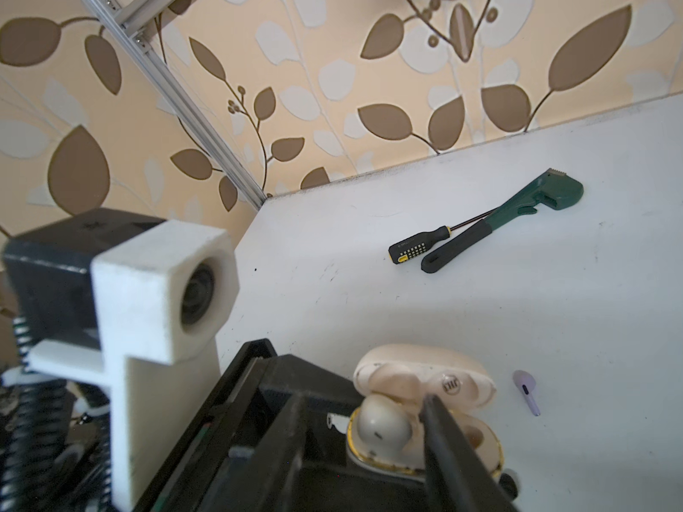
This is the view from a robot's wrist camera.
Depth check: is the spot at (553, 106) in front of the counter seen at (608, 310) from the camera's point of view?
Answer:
Nope
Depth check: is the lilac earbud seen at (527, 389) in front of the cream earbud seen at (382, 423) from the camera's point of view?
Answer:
Nope
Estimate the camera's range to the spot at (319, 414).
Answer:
Approximately 12.4 cm
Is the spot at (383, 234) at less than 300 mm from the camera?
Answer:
Nope
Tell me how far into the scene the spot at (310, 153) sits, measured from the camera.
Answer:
Approximately 69.0 cm
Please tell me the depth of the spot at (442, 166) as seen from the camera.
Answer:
Approximately 53.1 cm
